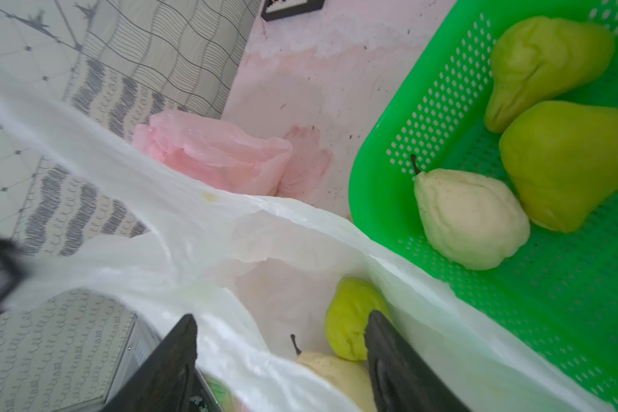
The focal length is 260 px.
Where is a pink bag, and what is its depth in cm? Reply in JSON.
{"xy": [202, 146], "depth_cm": 32.2}
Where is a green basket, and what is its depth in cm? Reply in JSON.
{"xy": [569, 295], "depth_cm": 20.0}
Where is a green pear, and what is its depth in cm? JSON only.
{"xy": [574, 150], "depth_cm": 16.8}
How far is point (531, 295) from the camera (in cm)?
21.3
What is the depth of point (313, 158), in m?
0.388
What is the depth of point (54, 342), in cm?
52.2
